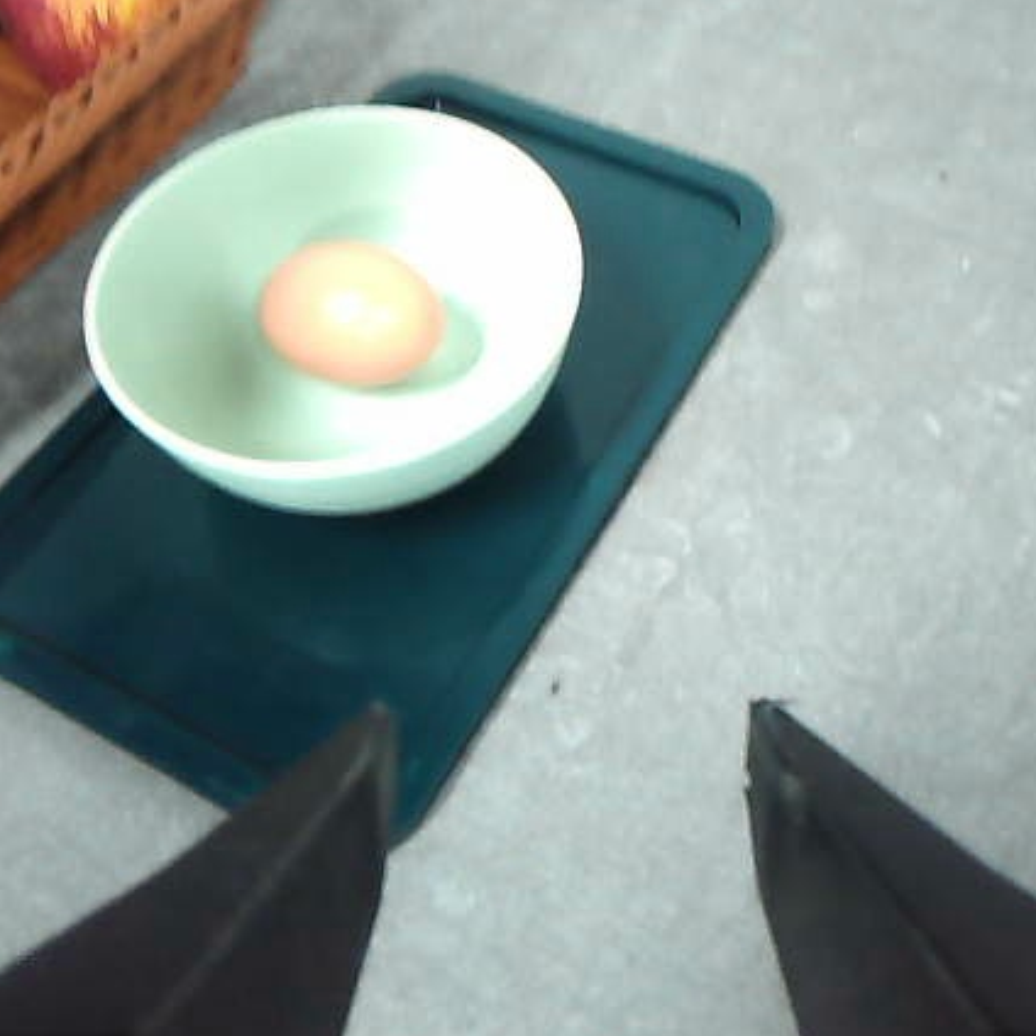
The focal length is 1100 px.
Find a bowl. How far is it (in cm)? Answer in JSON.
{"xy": [423, 184], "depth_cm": 34.0}
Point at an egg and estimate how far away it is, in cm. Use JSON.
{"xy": [345, 309], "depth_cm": 32.1}
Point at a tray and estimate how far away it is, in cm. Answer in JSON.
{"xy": [211, 626], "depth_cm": 31.2}
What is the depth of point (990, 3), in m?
0.457
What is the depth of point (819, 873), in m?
0.095
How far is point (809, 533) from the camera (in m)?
0.327
